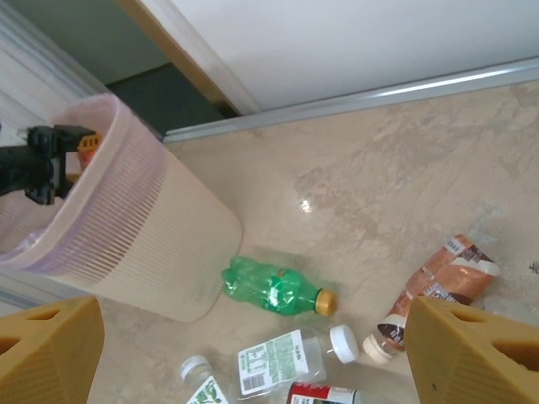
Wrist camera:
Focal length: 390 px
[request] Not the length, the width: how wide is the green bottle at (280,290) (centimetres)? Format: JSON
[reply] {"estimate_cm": 5.7}
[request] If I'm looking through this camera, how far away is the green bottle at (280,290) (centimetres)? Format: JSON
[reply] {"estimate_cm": 50.4}
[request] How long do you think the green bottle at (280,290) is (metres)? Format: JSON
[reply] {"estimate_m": 0.166}
